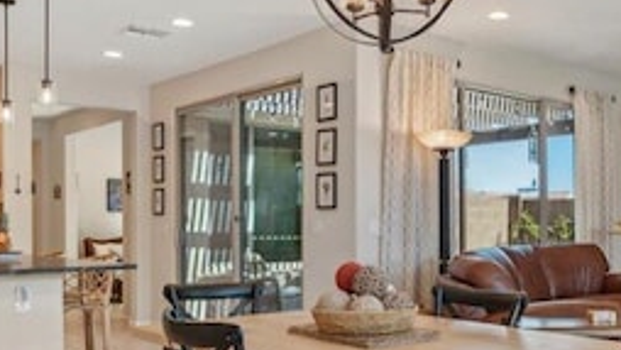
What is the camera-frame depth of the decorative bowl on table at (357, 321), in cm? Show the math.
Edge pixels: (313, 324), (415, 323)
True span across the line of sight ~ 33.8 cm
Span in the image = sqrt((415 - 313)**2 + (324 - 323)**2) = 102 px
Focal length ~ 720 px
Depth = focal length * true span / span in the image = 720 * 33.8 / 102 = 238.6 cm
